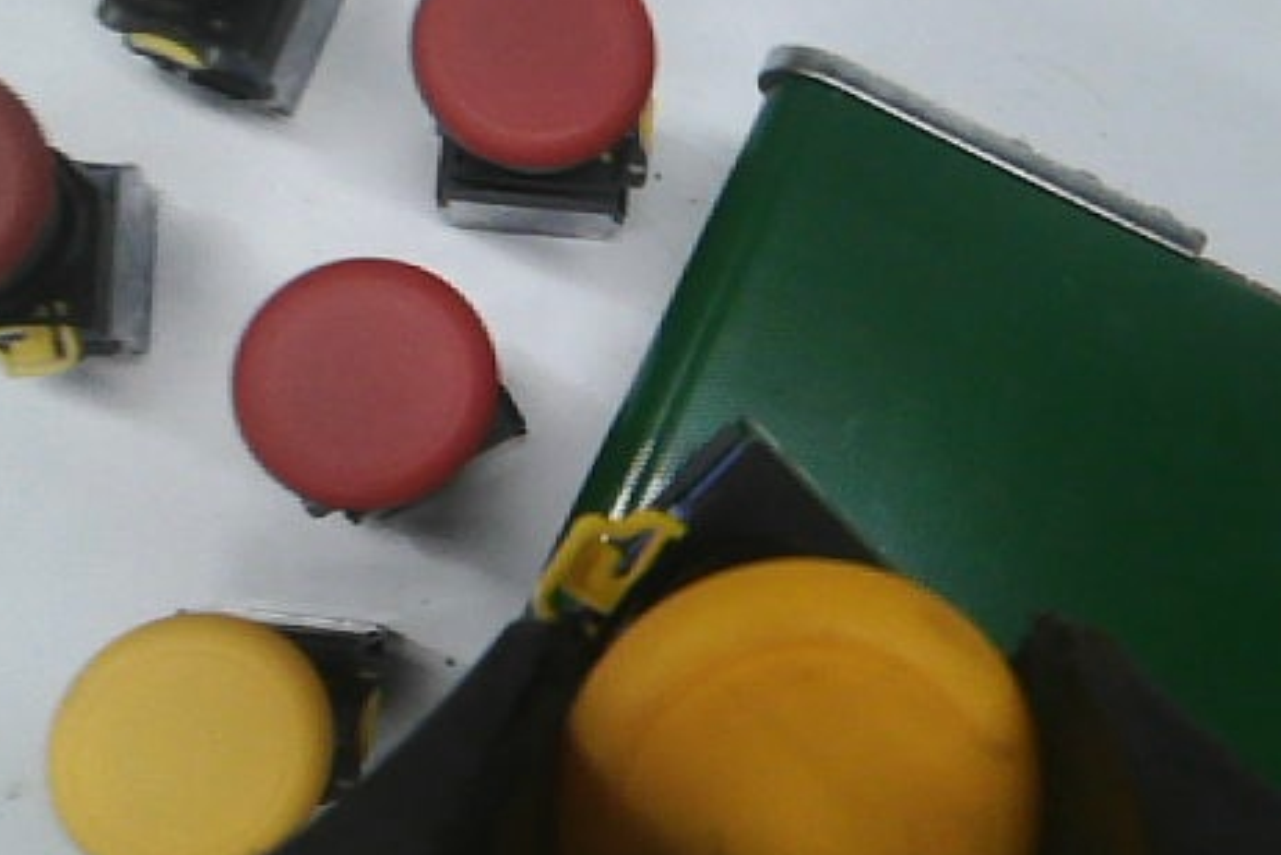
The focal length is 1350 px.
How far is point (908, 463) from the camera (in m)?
0.221
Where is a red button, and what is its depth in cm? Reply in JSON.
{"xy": [535, 37], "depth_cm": 21.3}
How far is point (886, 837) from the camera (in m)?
0.108
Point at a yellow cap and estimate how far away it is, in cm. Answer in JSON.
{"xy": [192, 742], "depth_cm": 19.3}
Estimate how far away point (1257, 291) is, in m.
0.237
